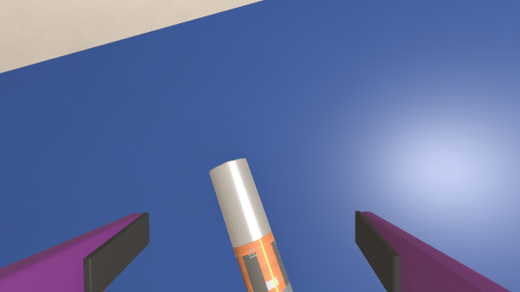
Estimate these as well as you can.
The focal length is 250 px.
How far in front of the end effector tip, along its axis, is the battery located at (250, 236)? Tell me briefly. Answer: About 0.8 cm.
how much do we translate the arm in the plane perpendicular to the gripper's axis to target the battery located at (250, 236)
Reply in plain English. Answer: 0.1 cm left and 0.8 cm down to line up with the battery located at (250, 236).
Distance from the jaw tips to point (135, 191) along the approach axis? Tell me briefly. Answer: About 3.5 cm, forward only.
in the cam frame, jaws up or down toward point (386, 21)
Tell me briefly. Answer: Up, in the camera frame.
